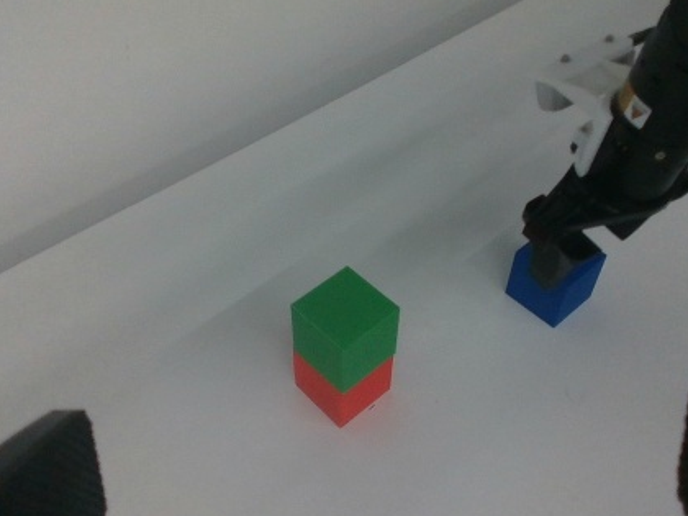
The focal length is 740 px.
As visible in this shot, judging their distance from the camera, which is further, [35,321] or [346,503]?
[35,321]

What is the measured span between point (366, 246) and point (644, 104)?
0.888 ft

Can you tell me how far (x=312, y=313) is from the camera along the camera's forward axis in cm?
45.0

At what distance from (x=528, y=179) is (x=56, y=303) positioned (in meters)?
0.417

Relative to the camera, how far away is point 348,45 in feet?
2.581

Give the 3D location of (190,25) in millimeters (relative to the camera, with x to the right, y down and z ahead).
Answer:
(-132, -201, 652)

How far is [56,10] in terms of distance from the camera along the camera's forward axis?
0.569 m

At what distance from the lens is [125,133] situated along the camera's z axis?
67.7 cm

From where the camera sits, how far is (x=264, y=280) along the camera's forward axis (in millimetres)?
603

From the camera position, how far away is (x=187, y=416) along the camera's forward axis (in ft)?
1.684

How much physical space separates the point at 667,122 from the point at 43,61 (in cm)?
45.6

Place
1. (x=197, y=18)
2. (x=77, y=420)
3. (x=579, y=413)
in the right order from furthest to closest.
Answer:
1. (x=197, y=18)
2. (x=579, y=413)
3. (x=77, y=420)

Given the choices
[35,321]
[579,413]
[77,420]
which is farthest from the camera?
[35,321]

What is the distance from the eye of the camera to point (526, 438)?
50.2cm

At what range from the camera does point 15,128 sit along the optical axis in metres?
0.606

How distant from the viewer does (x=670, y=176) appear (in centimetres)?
43.9

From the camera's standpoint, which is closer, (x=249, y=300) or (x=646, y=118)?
(x=646, y=118)

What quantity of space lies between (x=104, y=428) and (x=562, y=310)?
0.341m

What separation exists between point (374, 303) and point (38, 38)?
33.8cm

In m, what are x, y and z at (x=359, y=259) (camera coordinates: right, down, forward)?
(0.013, 0.001, 0.617)

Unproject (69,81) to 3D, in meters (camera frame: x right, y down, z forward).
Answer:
(-0.221, -0.143, 0.611)

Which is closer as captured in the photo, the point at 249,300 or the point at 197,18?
the point at 249,300

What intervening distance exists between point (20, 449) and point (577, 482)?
44.5 centimetres
